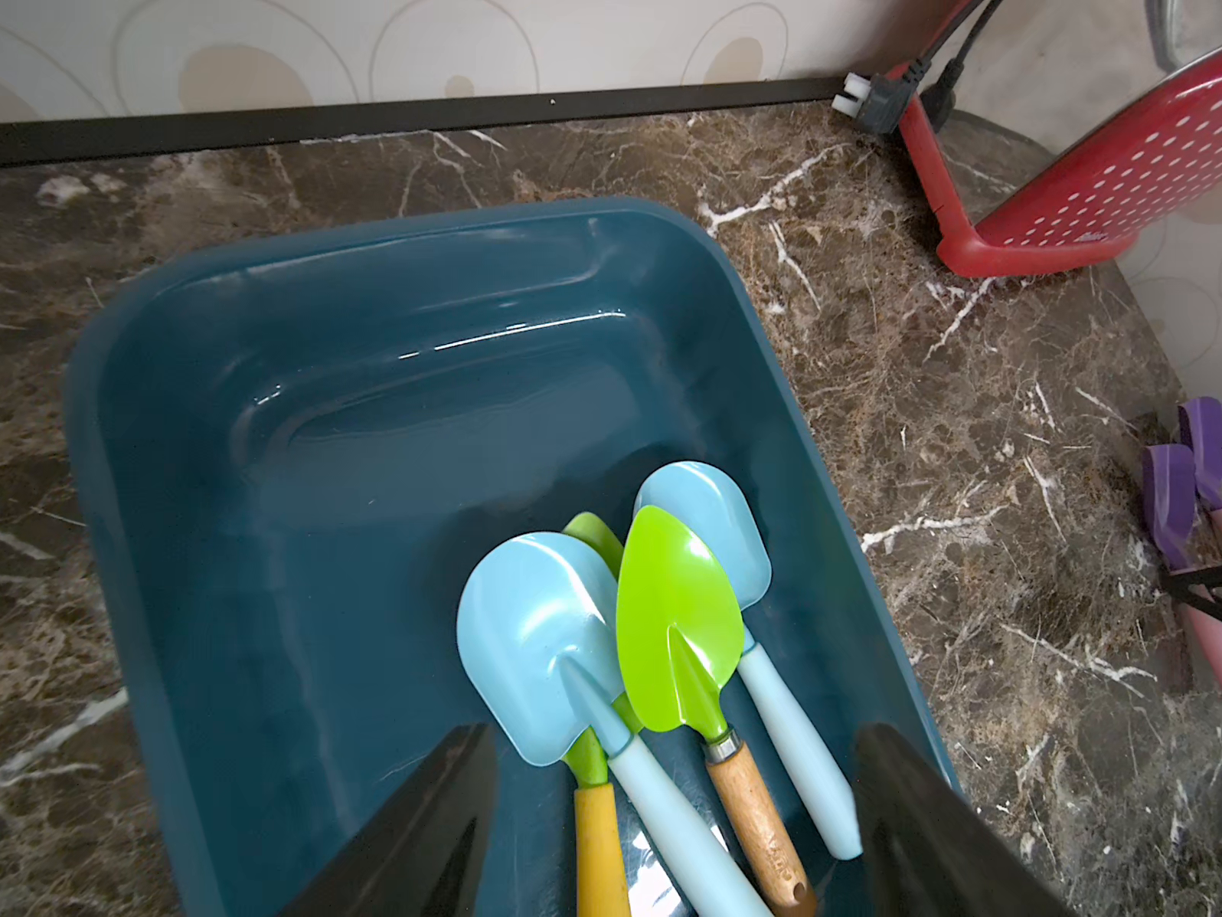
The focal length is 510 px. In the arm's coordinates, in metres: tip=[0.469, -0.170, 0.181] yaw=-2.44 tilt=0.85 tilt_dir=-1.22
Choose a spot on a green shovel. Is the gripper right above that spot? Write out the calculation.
Green shovel: at (675, 619)
Spot straight below the gripper: (549, 683)
Error right in the image ≈ 0.055 m
Error up in the image ≈ 0.026 m
Image right, in the arm's axes = (cos(yaw), sin(yaw)) = (cos(-2.44), sin(-2.44)) = (-0.764, -0.645)
Image up, in the arm's axes = (-sin(yaw), cos(yaw)) = (0.645, -0.764)
Move = error right × image right + error up × image up = 0.055 × (-0.764, -0.645) + 0.026 × (0.645, -0.764) = (-0.025, -0.055) m
Goal = tip + move = (0.469, -0.170) + (-0.025, -0.055) = (0.444, -0.225) m
Length of the move = √((-0.025)² + (-0.055)²) = 0.060 m
Lined up (within 0.02 m)? 0.060 ≥ 0.02, so no
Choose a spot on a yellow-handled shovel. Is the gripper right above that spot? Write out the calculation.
Yellow-handled shovel: at (602, 841)
Spot straight below the gripper: (549, 683)
Error right in the image ≈ 0.025 m
Error up in the image ≈ -0.058 m
Image right, in the arm's axes = (cos(yaw), sin(yaw)) = (cos(-2.44), sin(-2.44)) = (-0.764, -0.645)
Image up, in the arm's axes = (-sin(yaw), cos(yaw)) = (0.645, -0.764)
Move = error right × image right + error up × image up = 0.025 × (-0.764, -0.645) + (-0.058) × (0.645, -0.764) = (-0.057, 0.028) m
Goal = tip + move = (0.469, -0.170) + (-0.057, 0.028) = (0.412, -0.142) m
Length of the move = √((-0.057)² + 0.028²) = 0.064 m
Lined up (within 0.02 m)? 0.064 ≥ 0.02, so no
